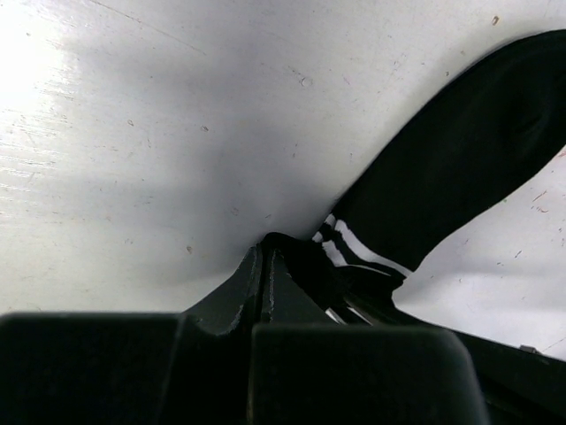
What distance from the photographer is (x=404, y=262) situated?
17.8 centimetres

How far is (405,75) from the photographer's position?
126mm

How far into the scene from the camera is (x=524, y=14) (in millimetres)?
127

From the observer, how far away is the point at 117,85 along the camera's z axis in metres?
0.096

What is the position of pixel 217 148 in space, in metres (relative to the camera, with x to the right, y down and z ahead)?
(-0.022, -0.023, 0.118)

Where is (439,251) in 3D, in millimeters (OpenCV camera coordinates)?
(93, 22, 203)

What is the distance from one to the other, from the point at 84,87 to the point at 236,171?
0.053m

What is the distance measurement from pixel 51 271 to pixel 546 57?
8.03 inches

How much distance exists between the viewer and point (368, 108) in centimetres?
12.9

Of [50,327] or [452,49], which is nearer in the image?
[50,327]

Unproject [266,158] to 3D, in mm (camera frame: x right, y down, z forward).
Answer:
(-5, -20, 127)

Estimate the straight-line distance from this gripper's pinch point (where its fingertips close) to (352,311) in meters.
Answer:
0.047

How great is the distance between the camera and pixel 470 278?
23.5 centimetres

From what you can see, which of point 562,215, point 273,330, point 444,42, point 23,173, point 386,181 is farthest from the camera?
point 562,215

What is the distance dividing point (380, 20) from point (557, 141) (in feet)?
0.376

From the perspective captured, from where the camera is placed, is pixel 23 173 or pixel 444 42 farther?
pixel 444 42

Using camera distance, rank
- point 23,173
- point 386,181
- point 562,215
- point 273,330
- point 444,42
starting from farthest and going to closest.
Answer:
point 562,215 → point 386,181 → point 444,42 → point 23,173 → point 273,330

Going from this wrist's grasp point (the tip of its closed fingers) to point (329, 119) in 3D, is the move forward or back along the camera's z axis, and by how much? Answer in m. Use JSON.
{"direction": "back", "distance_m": 0.023}

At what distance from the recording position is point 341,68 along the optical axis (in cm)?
11.6

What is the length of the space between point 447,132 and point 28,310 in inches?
7.07

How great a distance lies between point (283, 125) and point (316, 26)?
0.106 feet

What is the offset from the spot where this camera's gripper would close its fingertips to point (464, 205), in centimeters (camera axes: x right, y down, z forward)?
(9.8, -2.2, 2.3)

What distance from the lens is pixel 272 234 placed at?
5.87 inches

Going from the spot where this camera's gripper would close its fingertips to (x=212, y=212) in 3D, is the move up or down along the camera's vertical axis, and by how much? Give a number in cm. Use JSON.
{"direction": "up", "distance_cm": 1.8}

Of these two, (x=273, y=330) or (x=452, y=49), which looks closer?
(x=273, y=330)

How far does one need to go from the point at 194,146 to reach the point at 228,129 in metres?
0.013

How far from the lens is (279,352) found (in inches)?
1.25
